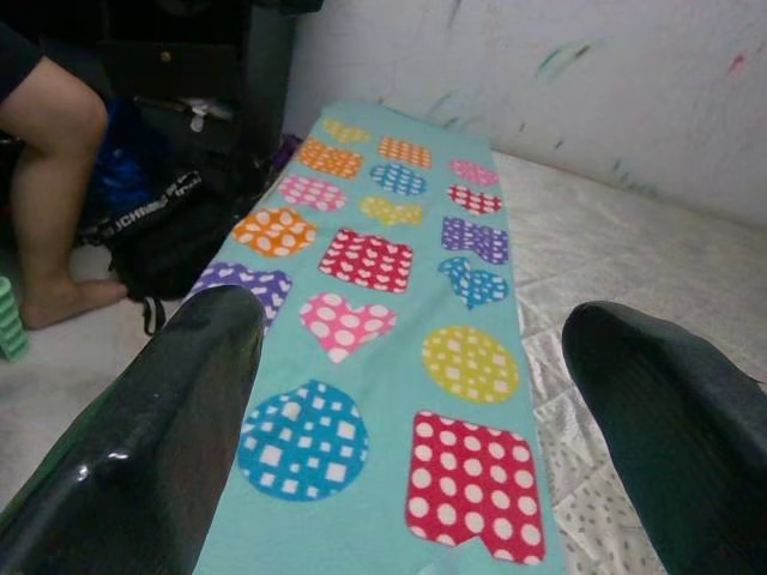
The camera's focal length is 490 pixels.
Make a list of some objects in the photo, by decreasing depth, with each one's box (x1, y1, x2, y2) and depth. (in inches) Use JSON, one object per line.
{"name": "green plastic object", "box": [0, 277, 28, 362], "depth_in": 34.6}
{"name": "teal patterned towel", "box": [193, 103, 564, 575], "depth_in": 20.0}

